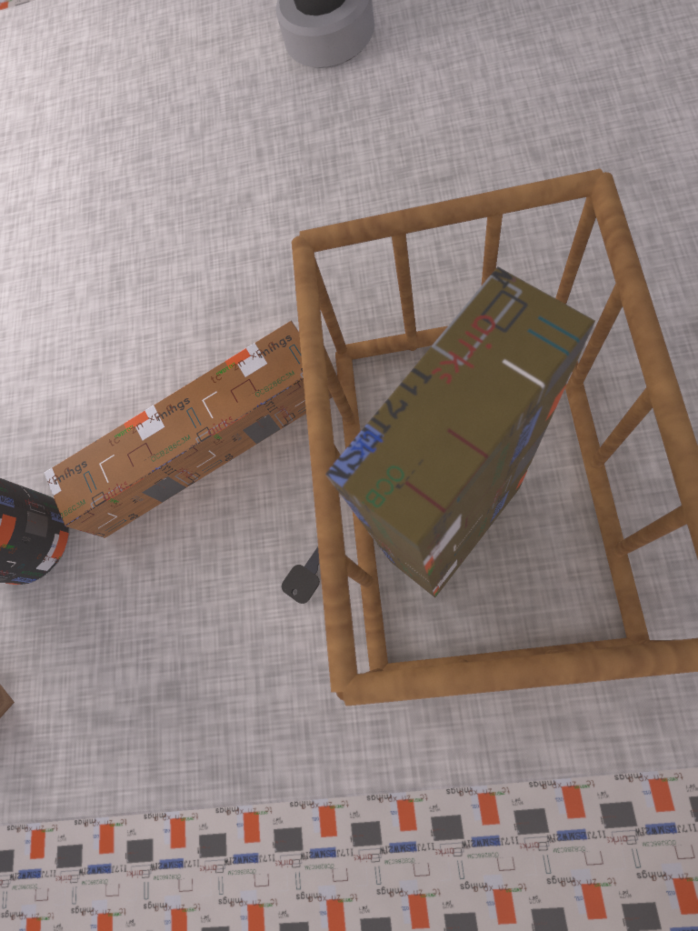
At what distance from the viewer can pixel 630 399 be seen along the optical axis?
37.0cm

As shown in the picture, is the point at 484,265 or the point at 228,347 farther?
the point at 228,347

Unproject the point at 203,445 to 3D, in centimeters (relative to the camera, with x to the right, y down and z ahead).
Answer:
(-9.4, -1.3, 36.8)

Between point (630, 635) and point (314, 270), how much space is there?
10.35 inches

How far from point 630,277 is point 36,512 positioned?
14.60 inches

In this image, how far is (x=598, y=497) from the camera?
34.3cm

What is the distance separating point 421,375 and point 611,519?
0.217 meters

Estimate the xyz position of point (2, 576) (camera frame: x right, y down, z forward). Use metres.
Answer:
(-0.225, 0.072, 0.370)

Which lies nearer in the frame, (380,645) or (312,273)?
(312,273)

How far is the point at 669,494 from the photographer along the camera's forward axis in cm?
34.9

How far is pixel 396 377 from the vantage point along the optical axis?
0.402 meters

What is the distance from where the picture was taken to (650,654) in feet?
0.682

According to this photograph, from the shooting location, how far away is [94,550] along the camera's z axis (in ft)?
1.320

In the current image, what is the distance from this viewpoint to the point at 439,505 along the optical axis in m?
0.164

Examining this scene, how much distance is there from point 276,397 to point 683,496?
234 millimetres

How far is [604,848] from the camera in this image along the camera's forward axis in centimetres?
104.1

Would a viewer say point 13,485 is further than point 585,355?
Yes

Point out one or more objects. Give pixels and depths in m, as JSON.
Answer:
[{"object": "box", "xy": [183, 436], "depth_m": 0.365}]
